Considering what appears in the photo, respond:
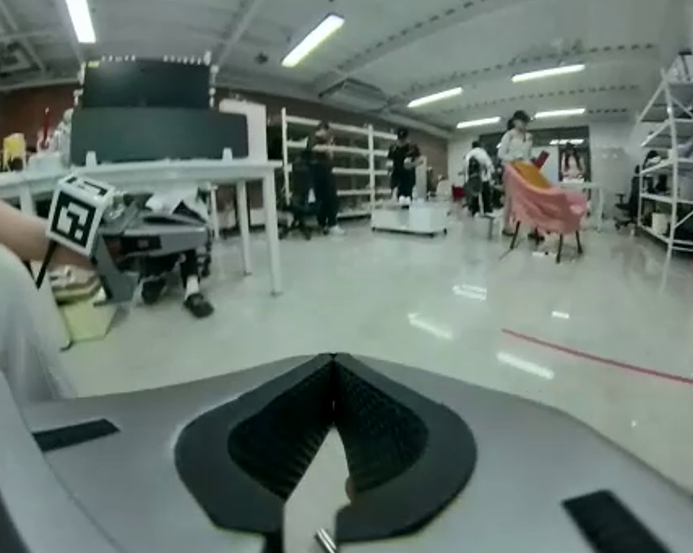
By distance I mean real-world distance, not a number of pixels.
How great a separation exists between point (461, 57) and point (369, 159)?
99.07 inches

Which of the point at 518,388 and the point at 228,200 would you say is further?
the point at 228,200

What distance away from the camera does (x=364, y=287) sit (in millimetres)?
1498

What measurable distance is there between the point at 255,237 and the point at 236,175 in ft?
7.312

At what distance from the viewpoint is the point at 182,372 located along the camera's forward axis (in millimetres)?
748

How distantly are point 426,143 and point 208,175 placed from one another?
5.530 meters

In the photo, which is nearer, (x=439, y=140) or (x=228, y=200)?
(x=228, y=200)

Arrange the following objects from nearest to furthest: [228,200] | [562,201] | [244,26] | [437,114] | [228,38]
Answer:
[562,201] < [244,26] < [228,38] < [228,200] < [437,114]

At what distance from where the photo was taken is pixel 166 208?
1371mm

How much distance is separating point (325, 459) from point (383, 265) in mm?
1533

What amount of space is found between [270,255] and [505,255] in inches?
78.91

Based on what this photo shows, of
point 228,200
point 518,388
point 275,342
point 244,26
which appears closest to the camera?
point 518,388

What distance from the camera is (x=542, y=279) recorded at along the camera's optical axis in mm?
1439

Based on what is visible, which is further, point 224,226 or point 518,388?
point 224,226

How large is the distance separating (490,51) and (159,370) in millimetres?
5085

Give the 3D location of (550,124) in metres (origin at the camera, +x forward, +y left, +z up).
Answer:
(4.309, -5.191, 3.546)

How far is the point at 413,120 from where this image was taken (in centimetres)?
484.7

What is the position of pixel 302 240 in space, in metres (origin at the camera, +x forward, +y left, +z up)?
(2.904, 0.531, 0.426)

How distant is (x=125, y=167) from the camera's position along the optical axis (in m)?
0.694

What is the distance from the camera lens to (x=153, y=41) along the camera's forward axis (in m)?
1.743

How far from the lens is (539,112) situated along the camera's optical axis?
153.87 inches

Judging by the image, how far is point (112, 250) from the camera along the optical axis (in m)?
0.207

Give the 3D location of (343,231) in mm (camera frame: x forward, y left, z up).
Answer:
(3289, 42, 618)
